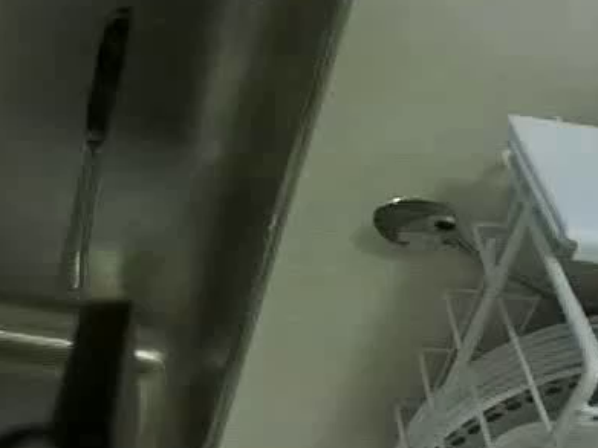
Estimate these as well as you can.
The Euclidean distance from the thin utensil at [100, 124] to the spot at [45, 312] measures 17 centimeters.
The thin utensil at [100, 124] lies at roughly 71 centimeters from the camera.
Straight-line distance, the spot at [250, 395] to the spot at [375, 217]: 15 centimeters.
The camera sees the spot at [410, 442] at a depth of 62 centimeters.
